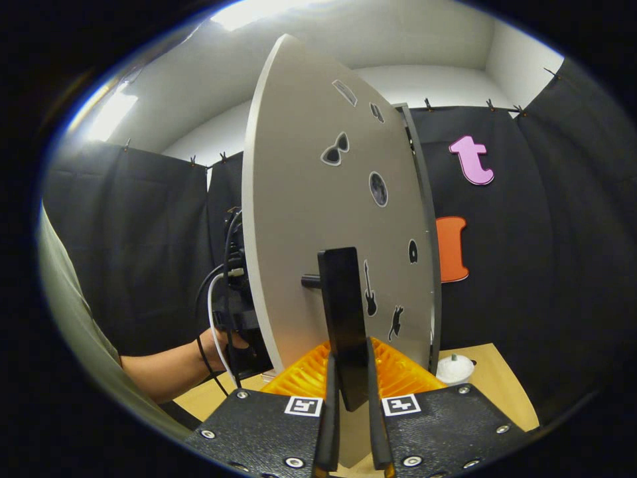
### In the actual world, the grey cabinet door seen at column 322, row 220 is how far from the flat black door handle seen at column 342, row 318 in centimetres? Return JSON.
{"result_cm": 7.9}

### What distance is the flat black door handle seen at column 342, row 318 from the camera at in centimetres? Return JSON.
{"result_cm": 11.1}

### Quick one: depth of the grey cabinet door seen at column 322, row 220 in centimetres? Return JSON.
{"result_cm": 15.4}

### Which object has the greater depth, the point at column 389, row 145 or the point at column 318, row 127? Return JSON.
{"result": "point at column 389, row 145"}

